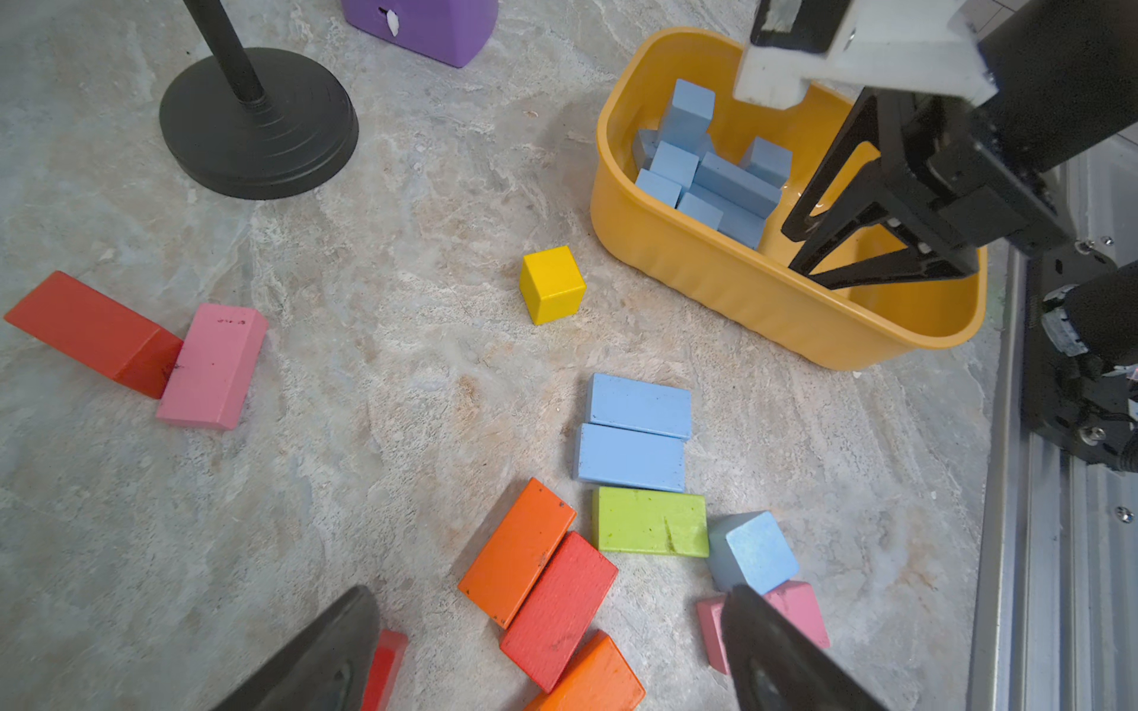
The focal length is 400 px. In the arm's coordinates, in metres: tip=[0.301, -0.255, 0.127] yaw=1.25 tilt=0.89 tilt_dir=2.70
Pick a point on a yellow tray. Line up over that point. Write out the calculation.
Yellow tray: at (769, 300)
Spot straight below the gripper: (524, 575)
Gap right in the picture ~ 0.135 m
Gap up in the picture ~ 0.132 m
Picture right, in the arm's axes = (cos(yaw), sin(yaw)) = (cos(1.25), sin(1.25)) = (0.315, 0.949)
Picture up, in the arm's axes = (-sin(yaw), cos(yaw)) = (-0.949, 0.315)
Move = gap right * picture right + gap up * picture up = 0.135 * (0.315, 0.949) + 0.132 * (-0.949, 0.315) = (-0.083, 0.170) m
Goal = tip + move = (0.301, -0.255) + (-0.083, 0.170) = (0.218, -0.085) m
Distance to move = sqrt((-0.083)**2 + 0.170**2) = 0.189 m
Lined up to begin with (within 0.02 m)? 0.189 >= 0.02, so no
